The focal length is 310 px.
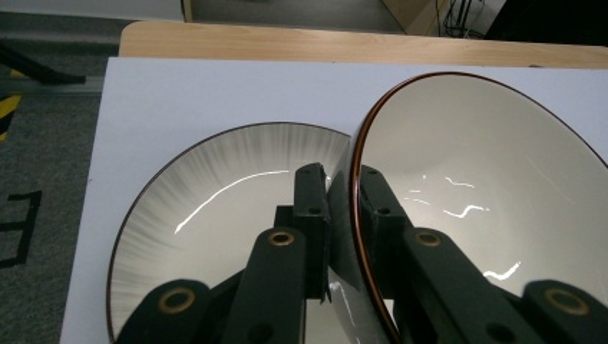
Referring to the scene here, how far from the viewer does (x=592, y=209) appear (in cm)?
10.0

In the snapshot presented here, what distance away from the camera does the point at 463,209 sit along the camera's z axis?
12.7cm

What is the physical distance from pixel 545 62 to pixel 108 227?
0.59 meters

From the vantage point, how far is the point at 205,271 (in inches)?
6.65

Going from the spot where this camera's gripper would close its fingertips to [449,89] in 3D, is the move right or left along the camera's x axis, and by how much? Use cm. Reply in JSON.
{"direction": "right", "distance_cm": 3.7}

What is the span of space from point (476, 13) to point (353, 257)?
7.323 feet

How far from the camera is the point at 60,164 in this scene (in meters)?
0.89

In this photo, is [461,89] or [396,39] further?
[396,39]

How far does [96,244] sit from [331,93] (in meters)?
0.21

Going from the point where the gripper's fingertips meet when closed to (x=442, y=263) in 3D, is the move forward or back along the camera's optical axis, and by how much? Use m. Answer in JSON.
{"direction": "back", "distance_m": 0.056}

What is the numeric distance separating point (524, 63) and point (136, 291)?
0.54 meters

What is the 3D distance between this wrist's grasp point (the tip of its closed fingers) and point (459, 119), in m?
0.05

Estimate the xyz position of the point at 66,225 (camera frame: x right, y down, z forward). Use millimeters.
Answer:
(-615, 139, 799)

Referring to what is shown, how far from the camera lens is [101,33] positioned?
3.979ft

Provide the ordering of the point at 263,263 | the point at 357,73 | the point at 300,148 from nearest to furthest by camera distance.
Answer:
the point at 263,263, the point at 300,148, the point at 357,73

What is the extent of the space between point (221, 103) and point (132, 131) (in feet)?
0.23

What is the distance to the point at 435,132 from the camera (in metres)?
0.11

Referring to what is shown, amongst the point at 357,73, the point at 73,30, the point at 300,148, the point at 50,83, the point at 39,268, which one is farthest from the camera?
the point at 73,30

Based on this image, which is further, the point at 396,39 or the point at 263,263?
the point at 396,39

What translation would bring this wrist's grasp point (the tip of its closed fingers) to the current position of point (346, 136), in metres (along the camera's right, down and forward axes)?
(0.019, -0.032, 0.100)

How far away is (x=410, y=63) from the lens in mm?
348

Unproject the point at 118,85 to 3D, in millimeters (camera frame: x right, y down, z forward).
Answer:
(-146, -68, 242)

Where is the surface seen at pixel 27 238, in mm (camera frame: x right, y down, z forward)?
(-684, 164, 764)

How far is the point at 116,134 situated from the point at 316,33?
10.38 inches

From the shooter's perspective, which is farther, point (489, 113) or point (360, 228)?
point (489, 113)

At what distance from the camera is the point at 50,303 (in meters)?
0.70

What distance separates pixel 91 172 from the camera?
0.641 ft
